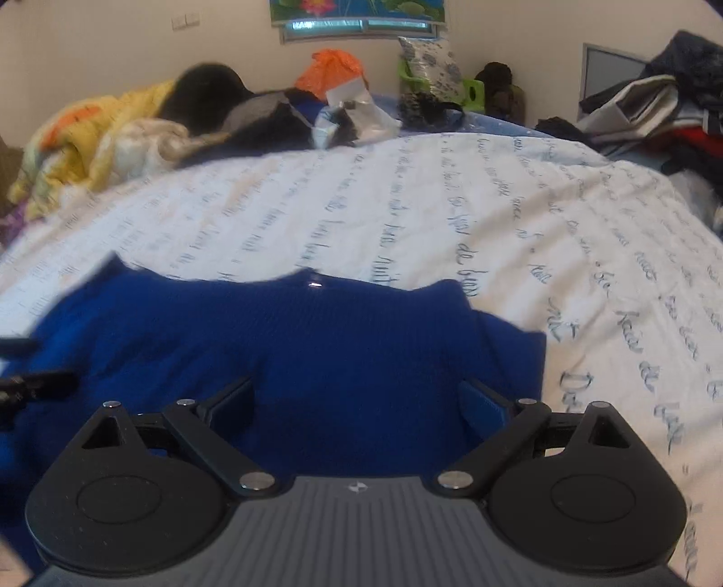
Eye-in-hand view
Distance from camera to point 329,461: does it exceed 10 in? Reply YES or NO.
NO

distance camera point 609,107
90 cm

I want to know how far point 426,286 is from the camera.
22 cm

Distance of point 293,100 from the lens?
95 cm

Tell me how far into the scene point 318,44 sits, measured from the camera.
170 cm

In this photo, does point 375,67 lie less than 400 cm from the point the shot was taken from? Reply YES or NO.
YES

